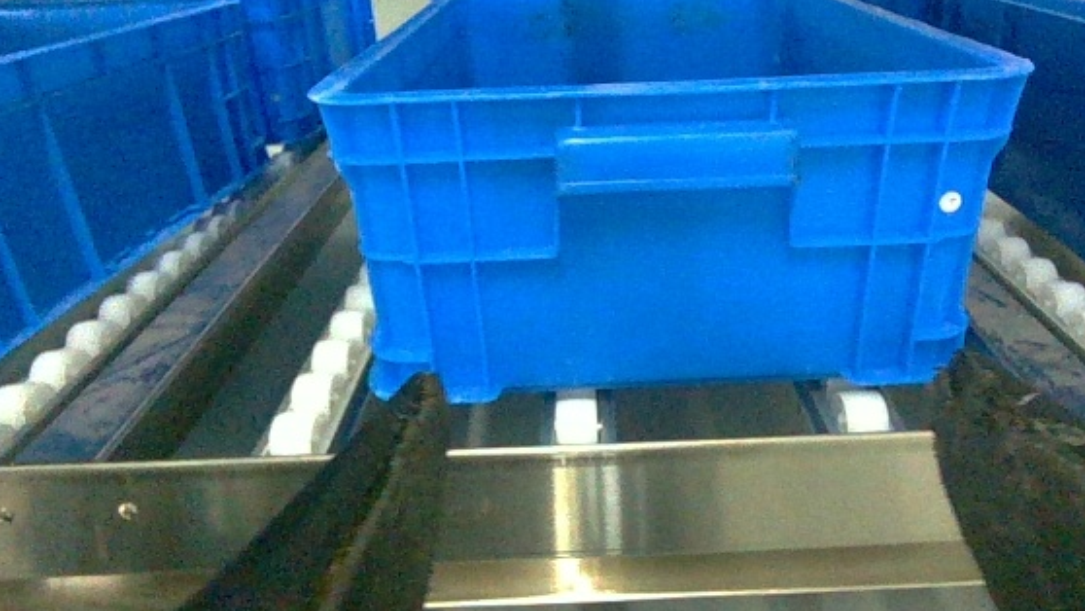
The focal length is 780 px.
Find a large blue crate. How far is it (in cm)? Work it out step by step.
Position in the image: (660, 178)
Edges: (355, 198), (988, 169)
Size in pixels = sqrt((988 - 355)**2 + (198 - 169)**2) = 634 px
Real size ~ 28.8 cm
Depth = focal length * real size / size in pixels = 780 * 28.8 / 634 = 35.4 cm
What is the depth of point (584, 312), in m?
0.379
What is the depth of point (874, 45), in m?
0.498
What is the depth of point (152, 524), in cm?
35.0
